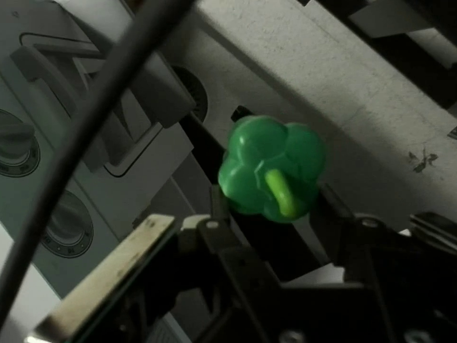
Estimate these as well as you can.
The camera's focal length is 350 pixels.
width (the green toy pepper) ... 4.0 cm.
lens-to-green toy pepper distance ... 14.6 cm.
